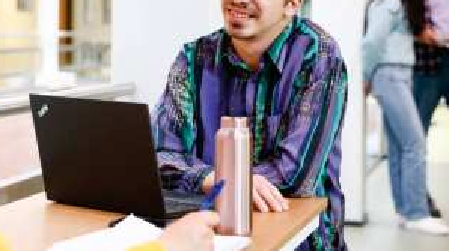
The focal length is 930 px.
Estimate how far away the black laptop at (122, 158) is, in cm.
194.5
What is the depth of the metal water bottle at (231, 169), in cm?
185.6
